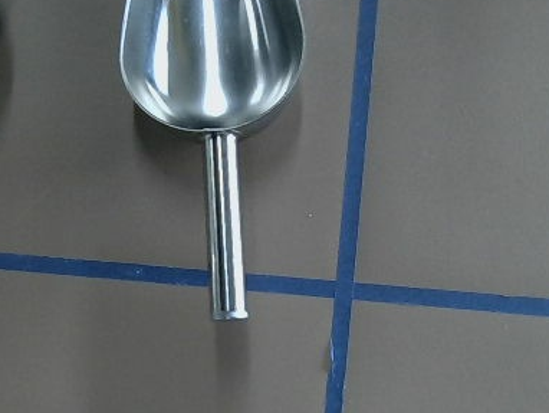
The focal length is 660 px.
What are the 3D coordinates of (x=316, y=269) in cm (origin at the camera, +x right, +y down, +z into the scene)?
(2.4, 3.6, 37.6)

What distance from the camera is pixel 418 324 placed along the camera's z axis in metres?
0.371

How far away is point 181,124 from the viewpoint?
34.9cm

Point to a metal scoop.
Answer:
(213,33)

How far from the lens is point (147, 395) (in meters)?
0.372

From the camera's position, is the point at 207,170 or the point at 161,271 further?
the point at 161,271

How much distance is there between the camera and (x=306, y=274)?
376mm

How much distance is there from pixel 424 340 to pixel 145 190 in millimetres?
180

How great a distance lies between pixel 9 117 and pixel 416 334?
26.7 cm

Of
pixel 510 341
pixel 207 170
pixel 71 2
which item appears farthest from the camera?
pixel 71 2

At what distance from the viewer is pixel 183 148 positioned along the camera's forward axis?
38.6 cm

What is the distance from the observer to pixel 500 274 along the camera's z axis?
1.221 ft

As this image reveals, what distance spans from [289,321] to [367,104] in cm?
13.1

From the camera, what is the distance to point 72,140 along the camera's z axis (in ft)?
1.275

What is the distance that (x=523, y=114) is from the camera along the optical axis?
0.381m

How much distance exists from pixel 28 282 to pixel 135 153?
0.323 feet

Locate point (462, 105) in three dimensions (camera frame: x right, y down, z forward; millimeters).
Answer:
(105, -56, 383)

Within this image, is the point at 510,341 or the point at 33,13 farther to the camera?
the point at 33,13
